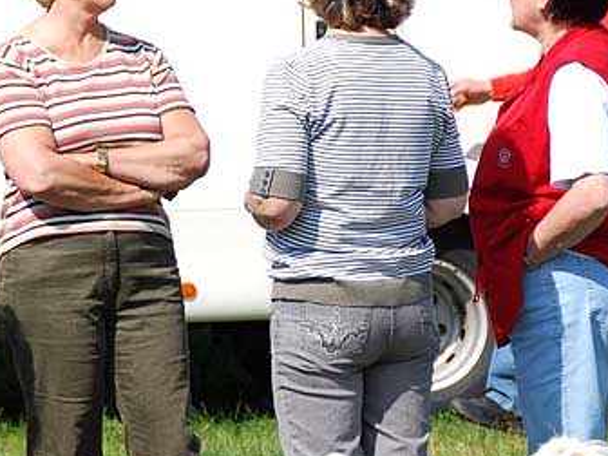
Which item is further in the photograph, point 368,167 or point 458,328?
point 458,328

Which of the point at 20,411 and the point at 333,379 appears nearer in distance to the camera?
the point at 333,379

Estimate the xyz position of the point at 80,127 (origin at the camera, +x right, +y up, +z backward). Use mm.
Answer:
(-565, 254, -9948)

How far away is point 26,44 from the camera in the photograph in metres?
10.0

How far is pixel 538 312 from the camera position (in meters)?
9.63

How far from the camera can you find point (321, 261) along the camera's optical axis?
9275 mm

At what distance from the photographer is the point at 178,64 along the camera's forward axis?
55.2 ft

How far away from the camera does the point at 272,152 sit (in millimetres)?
9135

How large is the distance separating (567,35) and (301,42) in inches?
290

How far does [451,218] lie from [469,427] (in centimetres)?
726

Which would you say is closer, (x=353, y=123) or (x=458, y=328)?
(x=353, y=123)

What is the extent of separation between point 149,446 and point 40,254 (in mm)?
635

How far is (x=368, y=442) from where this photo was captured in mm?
9554

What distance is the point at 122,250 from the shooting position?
396 inches

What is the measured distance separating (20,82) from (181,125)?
0.47 m

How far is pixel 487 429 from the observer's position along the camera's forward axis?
1676cm

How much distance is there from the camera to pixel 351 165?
9201 millimetres

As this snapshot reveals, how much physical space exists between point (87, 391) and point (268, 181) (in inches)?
49.1

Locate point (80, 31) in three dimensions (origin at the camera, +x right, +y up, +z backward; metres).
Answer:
(-0.57, 0.50, -10.08)

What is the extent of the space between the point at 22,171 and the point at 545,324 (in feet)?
4.41

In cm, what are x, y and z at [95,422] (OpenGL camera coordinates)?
(-54, -51, -1025)
